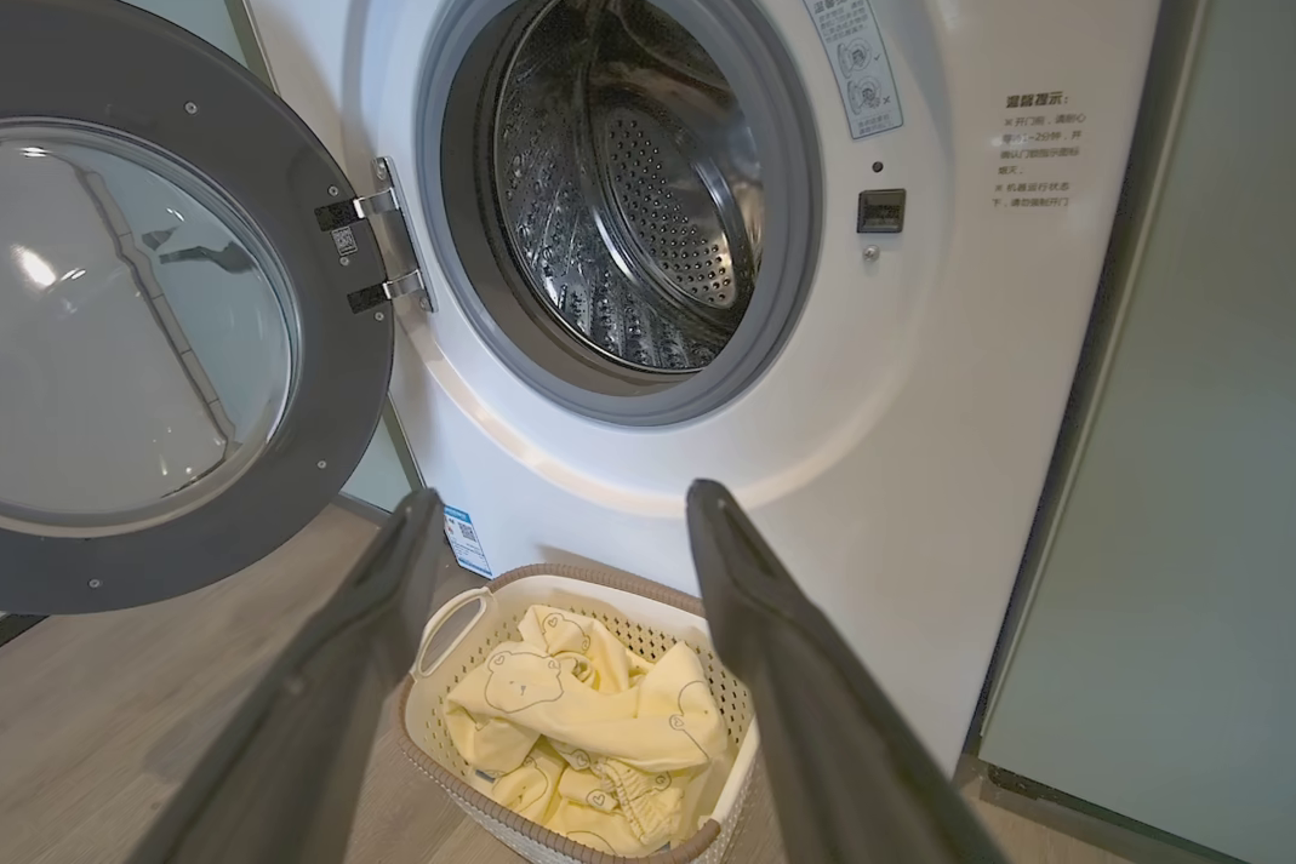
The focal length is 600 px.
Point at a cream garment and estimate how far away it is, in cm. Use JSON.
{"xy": [588, 728], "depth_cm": 50.5}
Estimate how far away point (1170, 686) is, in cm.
33.3
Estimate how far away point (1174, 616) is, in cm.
31.2
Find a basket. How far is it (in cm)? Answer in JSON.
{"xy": [648, 613], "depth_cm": 59.5}
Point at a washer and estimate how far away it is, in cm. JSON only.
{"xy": [691, 229], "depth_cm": 76.3}
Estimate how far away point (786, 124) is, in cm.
32.1
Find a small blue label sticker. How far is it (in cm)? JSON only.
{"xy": [469, 544], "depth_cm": 81.1}
